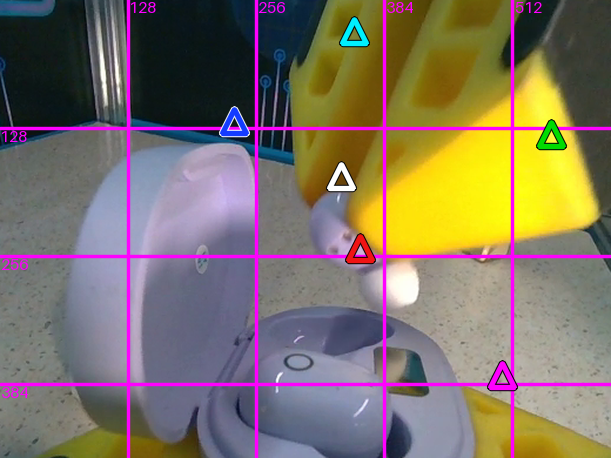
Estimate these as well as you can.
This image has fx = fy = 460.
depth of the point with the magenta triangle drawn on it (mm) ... 301
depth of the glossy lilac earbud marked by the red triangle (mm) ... 84
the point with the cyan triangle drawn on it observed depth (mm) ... 92
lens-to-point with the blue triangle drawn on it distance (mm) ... 721
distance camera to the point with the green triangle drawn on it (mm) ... 61
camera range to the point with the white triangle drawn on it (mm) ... 95
